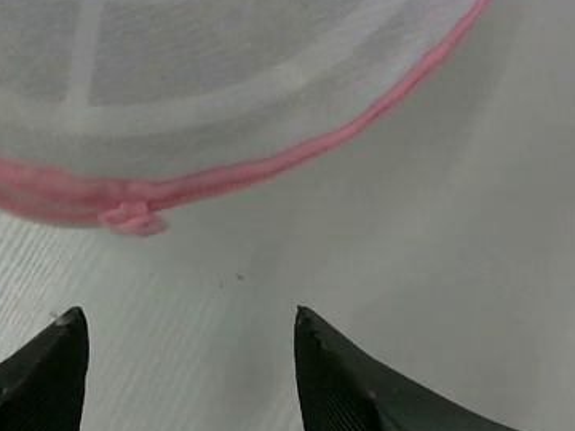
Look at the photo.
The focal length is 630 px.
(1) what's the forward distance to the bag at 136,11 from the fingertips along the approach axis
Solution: 26mm or so.
